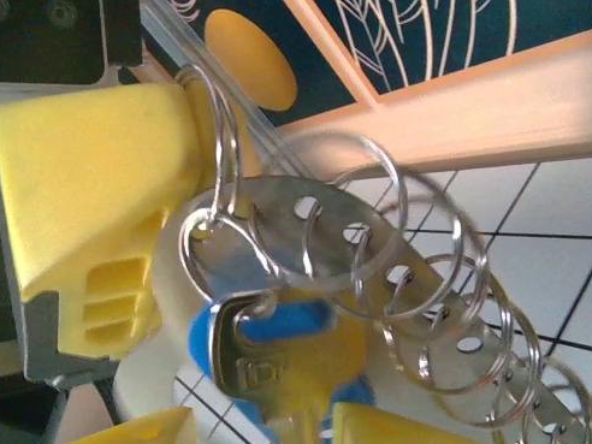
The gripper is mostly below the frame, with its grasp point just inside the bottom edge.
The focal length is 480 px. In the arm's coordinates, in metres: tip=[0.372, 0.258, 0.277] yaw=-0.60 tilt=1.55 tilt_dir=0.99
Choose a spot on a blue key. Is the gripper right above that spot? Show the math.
Blue key: at (288, 321)
Going straight down, the gripper lands at: (264, 429)
Offset right in the picture ≈ 0.019 m
Offset up in the picture ≈ 0.000 m
Picture right, in the arm's axes = (cos(yaw), sin(yaw)) = (cos(-0.60), sin(-0.60)) = (0.825, -0.565)
Picture up, in the arm's axes = (-sin(yaw), cos(yaw)) = (0.565, 0.825)
Move = offset right · picture right + offset up · picture up = 0.019 · (0.825, -0.565) + 0.000 · (0.565, 0.825) = (0.016, -0.011) m
Target = tip + move = (0.372, 0.258) + (0.016, -0.011) = (0.388, 0.247) m
Length of the move = √(0.016² + (-0.011)²) = 0.019 m
Lined up (within 0.02 m)? 0.019 < 0.02, so yes
